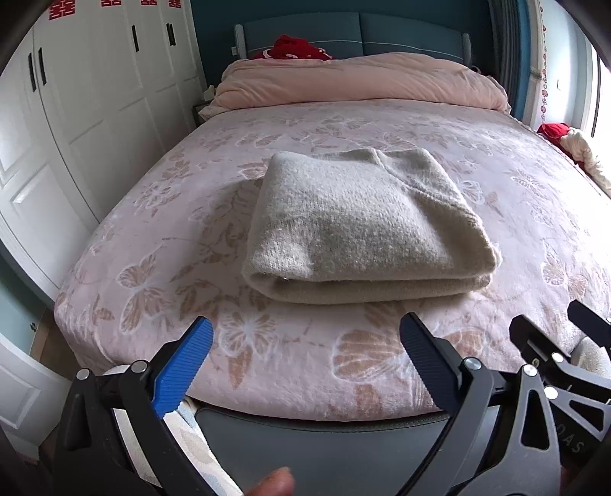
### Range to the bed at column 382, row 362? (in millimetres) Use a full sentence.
The bed at column 382, row 362 has a depth from the camera of 179 millimetres.

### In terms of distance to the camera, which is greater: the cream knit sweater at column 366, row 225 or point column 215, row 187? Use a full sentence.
When the cream knit sweater at column 366, row 225 and point column 215, row 187 are compared by camera distance, the farther is point column 215, row 187.

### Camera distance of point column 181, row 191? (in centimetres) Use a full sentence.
In this image, the depth of point column 181, row 191 is roughly 41.0 centimetres.

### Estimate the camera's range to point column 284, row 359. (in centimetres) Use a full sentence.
In this image, the depth of point column 284, row 359 is roughly 19.1 centimetres.

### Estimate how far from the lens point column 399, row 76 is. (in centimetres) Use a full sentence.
Along the camera's viewing axis, point column 399, row 76 is 83.5 centimetres out.

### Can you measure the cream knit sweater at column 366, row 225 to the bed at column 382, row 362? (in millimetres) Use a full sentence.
The estimated distance from the bed at column 382, row 362 to the cream knit sweater at column 366, row 225 is 123 millimetres.

